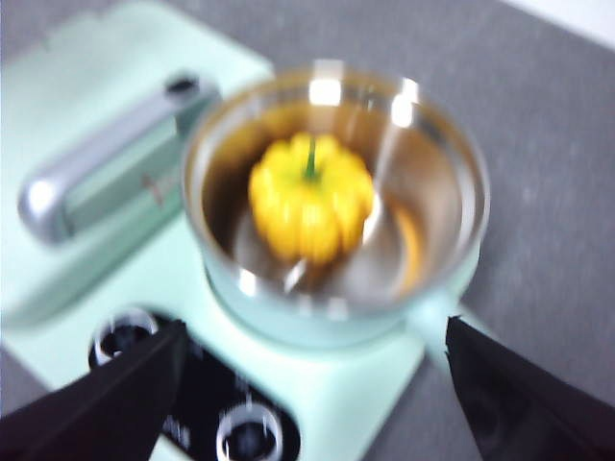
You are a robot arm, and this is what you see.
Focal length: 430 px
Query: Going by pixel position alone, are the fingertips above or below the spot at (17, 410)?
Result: Above.
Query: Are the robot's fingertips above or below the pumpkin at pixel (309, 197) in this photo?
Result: Below.
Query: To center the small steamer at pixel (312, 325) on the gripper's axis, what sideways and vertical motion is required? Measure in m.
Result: Left 0.002 meters and down 0.043 meters.
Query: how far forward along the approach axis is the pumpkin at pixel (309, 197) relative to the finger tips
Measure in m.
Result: Approximately 0.139 meters.
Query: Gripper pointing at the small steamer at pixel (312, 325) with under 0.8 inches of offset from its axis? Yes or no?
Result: No.
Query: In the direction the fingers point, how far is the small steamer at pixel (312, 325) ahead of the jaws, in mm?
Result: Approximately 69 millimeters.
